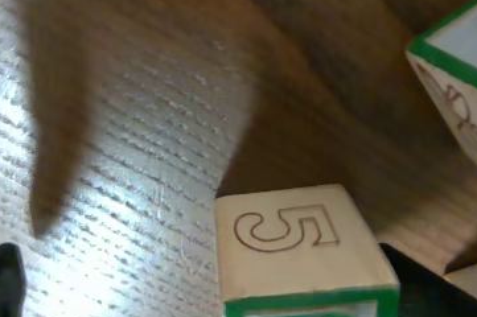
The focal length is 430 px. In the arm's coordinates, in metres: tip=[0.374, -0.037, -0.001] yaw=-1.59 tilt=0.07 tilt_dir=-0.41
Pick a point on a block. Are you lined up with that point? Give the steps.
Block: at (308, 281)
Spot straight below the gripper: (184, 243)
Error right in the image ≈ 0.021 m
Error up in the image ≈ 0.014 m, ignoring height (the point only appears below the landing spot because of the viewpoint)
Image right, in the arm's axes = (cos(yaw), sin(yaw)) = (cos(-1.59), sin(-1.59)) = (-0.019, -1.000)
Image up, in the arm's axes = (-sin(yaw), cos(yaw)) = (1.000, -0.019)
Move = error right × image right + error up × image up = 0.021 × (-0.019, -1.000) + 0.014 × (1.000, -0.019) = (0.014, -0.021) m
New position = tip + move = (0.374, -0.037) + (0.014, -0.021) = (0.388, -0.058) m
Length of the move = √(0.014² + (-0.021)²) = 0.025 m
Lined up (within 0.02 m)? 0.025 ≥ 0.02, so no
